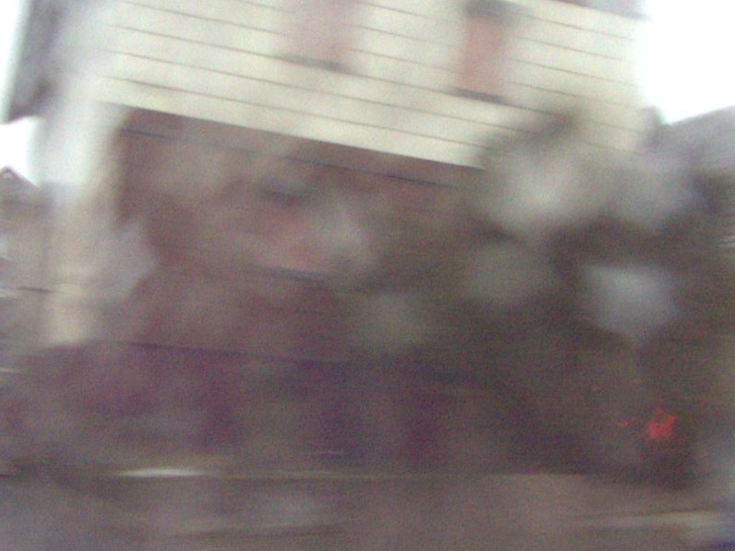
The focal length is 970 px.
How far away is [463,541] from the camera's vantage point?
28.4 feet

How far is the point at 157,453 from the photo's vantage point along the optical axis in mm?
8721

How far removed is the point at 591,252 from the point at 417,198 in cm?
230

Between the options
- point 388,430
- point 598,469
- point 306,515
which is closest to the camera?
point 306,515

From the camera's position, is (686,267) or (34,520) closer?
(34,520)

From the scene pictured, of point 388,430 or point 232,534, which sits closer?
point 232,534

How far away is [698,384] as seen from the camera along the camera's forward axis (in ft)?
35.8

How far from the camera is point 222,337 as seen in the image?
10.5 metres

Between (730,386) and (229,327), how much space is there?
5539 mm

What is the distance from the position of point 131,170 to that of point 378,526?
4.45m

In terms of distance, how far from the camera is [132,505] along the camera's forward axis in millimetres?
7810

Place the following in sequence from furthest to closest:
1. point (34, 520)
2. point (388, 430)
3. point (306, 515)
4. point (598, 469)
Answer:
point (598, 469), point (388, 430), point (306, 515), point (34, 520)

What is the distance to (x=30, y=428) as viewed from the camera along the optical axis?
898cm

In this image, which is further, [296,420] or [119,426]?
[296,420]

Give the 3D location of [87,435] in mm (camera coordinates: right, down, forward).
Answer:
(-2598, 1415, 8699)

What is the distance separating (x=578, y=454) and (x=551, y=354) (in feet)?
3.64

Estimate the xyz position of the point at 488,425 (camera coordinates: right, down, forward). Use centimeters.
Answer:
(117, 142, 972)

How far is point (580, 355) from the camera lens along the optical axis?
33.1 ft

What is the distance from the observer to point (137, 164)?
10.4 metres

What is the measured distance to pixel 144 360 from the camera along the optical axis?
33.4 feet

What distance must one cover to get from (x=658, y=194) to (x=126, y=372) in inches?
232

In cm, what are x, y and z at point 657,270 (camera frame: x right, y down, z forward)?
(293, -2, 1059)

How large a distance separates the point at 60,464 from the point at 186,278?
262 cm
